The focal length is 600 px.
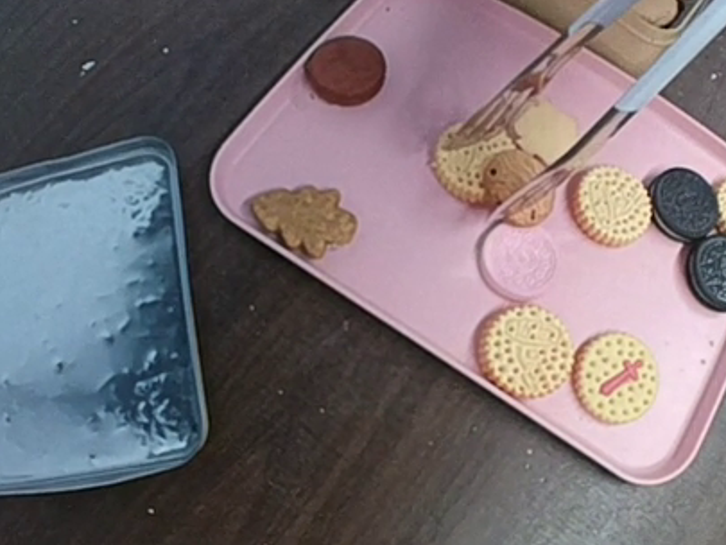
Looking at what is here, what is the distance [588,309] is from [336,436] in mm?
149

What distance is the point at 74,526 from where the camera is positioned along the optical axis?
27.3 cm

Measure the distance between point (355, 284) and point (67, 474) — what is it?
0.183 metres

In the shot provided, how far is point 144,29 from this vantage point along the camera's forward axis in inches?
14.58

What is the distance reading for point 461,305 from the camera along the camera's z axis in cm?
30.9

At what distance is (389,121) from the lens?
1.123 ft

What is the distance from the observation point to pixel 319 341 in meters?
0.306

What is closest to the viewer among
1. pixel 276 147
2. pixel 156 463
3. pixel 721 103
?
pixel 156 463

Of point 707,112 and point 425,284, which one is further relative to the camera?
point 707,112

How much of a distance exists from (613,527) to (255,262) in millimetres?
236

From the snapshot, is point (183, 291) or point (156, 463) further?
point (183, 291)

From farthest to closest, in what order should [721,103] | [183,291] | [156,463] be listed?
[721,103] → [183,291] → [156,463]

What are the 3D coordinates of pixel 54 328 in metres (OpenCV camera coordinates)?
(-0.170, 0.029, 0.303)

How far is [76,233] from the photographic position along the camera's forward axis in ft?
1.048

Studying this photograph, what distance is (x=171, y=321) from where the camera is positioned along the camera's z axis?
1.000ft

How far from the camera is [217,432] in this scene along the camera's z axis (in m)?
0.291

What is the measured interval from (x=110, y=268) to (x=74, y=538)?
14.8cm

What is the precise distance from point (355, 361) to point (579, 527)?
0.145 m

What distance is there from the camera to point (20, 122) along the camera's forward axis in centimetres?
34.8

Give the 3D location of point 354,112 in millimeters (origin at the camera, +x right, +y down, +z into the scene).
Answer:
(-5, -93, 344)

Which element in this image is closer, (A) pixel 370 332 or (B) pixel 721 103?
(A) pixel 370 332

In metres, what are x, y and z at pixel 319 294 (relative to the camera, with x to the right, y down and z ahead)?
(-0.022, 0.012, 0.313)

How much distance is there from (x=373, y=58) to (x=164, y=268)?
0.169m
